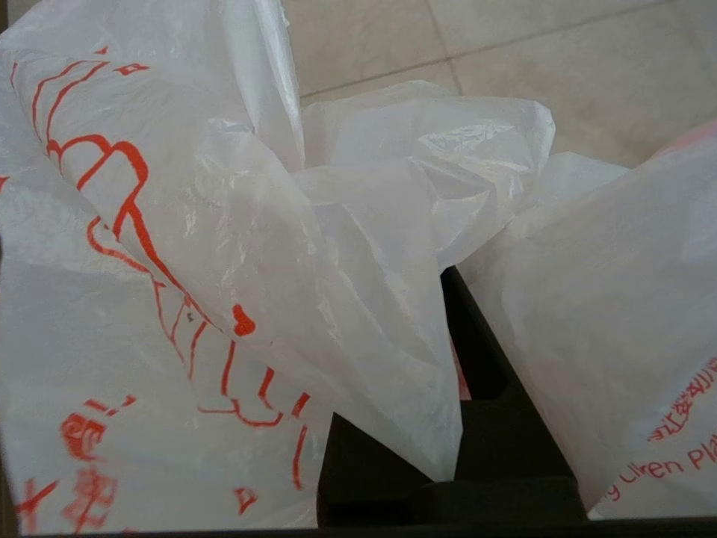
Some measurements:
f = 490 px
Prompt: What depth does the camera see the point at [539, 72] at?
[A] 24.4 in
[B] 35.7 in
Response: [A] 24.4 in

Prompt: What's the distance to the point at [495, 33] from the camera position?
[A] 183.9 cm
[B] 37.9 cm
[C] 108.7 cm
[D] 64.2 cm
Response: [D] 64.2 cm

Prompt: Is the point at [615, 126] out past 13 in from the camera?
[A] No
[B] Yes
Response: [B] Yes

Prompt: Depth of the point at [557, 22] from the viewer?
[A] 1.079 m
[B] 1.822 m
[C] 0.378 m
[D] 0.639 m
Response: [D] 0.639 m

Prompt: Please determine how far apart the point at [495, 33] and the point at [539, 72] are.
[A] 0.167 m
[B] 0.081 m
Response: [B] 0.081 m

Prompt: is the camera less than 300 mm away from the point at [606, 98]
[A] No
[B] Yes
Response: [A] No

